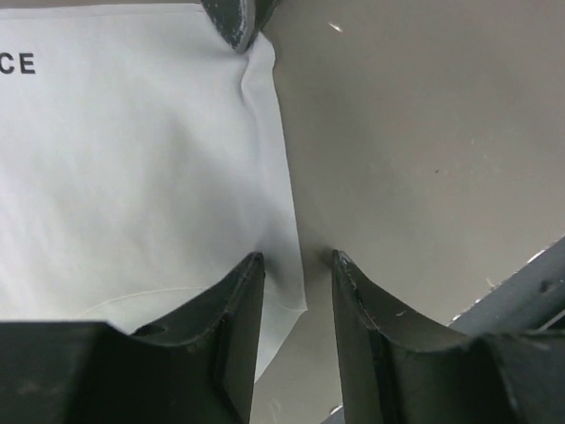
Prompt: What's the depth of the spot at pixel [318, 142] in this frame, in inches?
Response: Roughly 5.8 in from the viewpoint.

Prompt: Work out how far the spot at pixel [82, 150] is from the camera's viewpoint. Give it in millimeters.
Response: Somewhere near 153 mm.

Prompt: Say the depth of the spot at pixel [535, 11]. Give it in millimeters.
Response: Somewhere near 138 mm.

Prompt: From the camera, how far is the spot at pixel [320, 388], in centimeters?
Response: Maybe 16.1 cm.

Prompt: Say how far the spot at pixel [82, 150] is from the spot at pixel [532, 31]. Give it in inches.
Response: ~7.2 in

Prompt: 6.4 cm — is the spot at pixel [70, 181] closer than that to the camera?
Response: no

